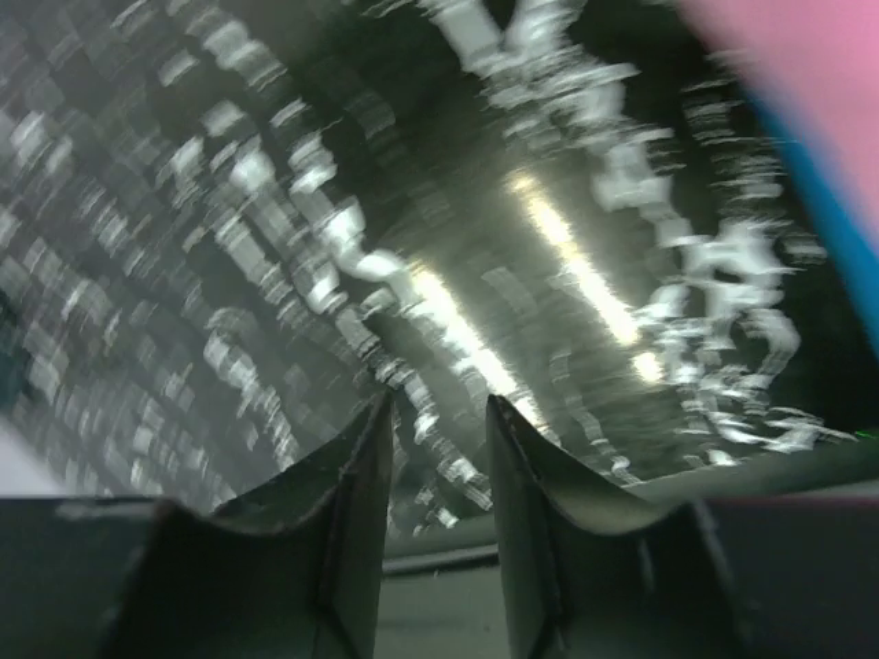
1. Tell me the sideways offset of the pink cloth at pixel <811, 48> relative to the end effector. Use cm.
right: 11.5
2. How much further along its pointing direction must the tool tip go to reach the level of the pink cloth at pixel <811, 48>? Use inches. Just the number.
3.6
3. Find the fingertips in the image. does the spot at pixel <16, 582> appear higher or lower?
lower
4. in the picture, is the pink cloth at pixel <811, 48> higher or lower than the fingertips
higher
